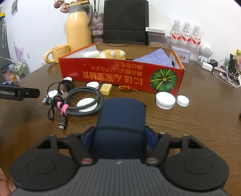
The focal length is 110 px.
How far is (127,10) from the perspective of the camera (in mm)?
453

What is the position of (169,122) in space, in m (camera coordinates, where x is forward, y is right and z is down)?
(0.182, 0.087, 0.038)

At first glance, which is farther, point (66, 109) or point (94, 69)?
point (94, 69)

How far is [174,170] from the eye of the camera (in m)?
0.044

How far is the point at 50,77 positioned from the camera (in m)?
0.340

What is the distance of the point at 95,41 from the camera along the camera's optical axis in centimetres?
62.2

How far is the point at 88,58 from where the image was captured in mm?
244

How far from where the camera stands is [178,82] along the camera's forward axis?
0.696 feet

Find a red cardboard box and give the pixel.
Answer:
[120, 75]

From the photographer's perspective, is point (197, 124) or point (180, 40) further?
point (180, 40)

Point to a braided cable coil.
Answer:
(100,101)

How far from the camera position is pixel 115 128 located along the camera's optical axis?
125 millimetres

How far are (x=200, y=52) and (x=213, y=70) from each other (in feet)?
0.438

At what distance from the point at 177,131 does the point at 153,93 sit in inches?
4.28

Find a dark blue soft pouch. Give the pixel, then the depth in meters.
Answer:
(120,120), 0.134 meters

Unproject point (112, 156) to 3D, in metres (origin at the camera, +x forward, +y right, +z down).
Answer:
(0.104, -0.009, 0.057)

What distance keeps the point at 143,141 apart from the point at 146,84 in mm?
152

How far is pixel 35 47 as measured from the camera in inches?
39.16

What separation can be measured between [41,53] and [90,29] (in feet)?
3.111

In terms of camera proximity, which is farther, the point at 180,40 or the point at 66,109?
the point at 180,40
